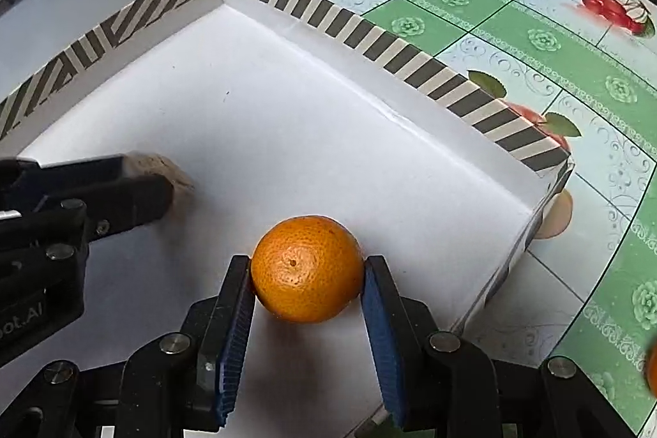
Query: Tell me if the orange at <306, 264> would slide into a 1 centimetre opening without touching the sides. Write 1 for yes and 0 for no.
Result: 0
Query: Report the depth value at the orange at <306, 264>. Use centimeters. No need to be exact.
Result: 10
